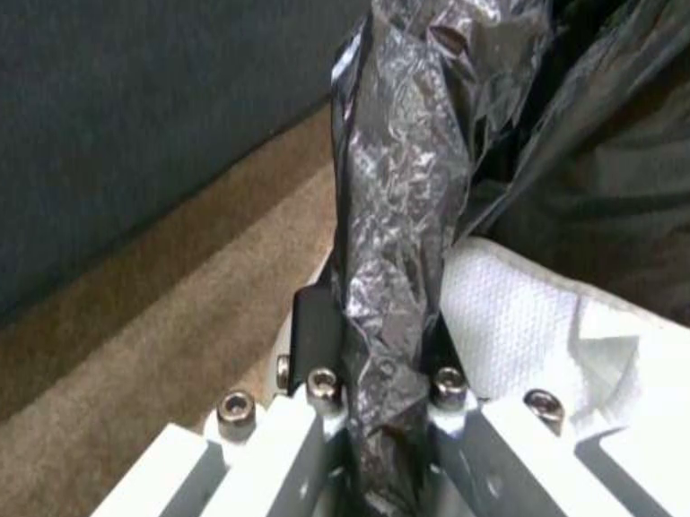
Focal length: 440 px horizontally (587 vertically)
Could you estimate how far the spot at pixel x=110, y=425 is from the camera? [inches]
14.6 in
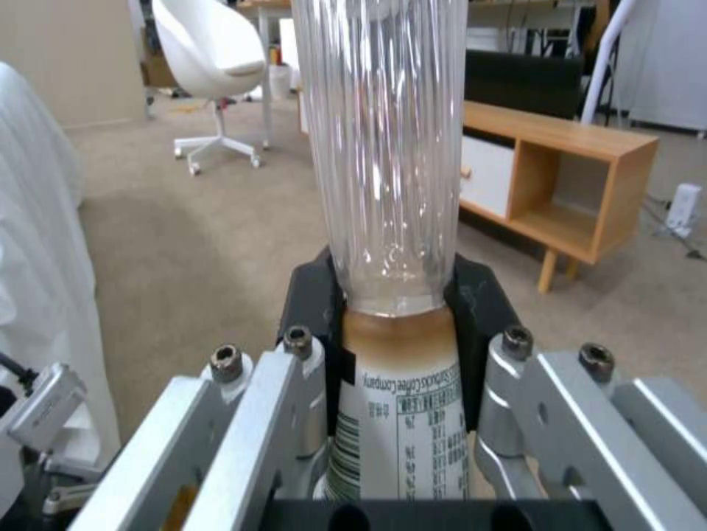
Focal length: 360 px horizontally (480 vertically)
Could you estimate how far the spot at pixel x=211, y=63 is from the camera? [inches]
78.5 in
